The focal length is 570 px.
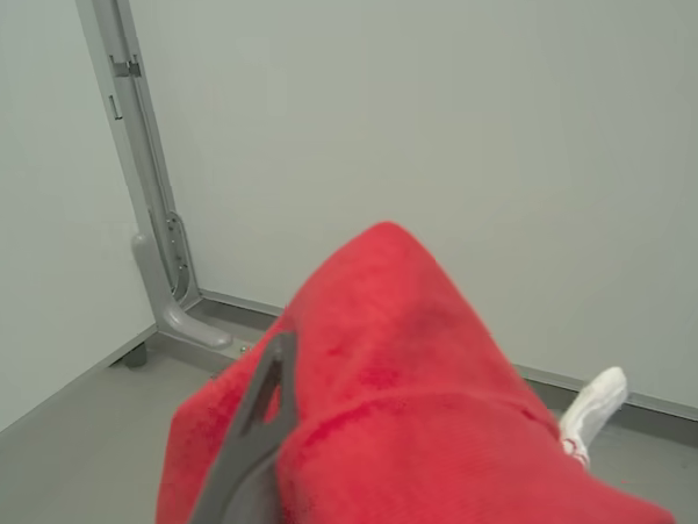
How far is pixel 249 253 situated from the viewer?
994 millimetres

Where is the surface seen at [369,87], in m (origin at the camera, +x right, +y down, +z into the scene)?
(0.025, -0.224, 0.760)

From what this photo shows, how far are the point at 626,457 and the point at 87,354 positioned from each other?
0.804 metres

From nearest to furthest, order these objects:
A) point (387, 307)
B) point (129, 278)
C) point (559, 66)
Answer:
point (387, 307)
point (559, 66)
point (129, 278)

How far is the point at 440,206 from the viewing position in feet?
2.595

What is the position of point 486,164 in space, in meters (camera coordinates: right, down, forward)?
(0.168, -0.119, 0.737)

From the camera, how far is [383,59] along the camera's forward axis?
2.417ft

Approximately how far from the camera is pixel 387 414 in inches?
3.22

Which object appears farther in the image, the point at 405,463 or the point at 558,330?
the point at 558,330

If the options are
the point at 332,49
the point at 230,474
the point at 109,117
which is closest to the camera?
the point at 230,474

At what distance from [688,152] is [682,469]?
408 millimetres

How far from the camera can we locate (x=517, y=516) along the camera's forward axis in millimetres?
71

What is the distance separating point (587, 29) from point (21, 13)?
66.3 cm

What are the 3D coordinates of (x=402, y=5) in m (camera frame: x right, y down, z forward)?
(0.061, -0.300, 0.698)

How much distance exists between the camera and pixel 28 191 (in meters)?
0.742

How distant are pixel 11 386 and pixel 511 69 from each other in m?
0.782

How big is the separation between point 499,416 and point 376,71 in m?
0.712

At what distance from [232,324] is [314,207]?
13.83 inches

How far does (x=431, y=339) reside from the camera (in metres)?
0.096

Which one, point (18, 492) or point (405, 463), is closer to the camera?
point (405, 463)

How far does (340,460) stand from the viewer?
2.98 inches

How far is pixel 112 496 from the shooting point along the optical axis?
29.83 inches

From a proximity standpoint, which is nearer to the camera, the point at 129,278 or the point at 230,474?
the point at 230,474
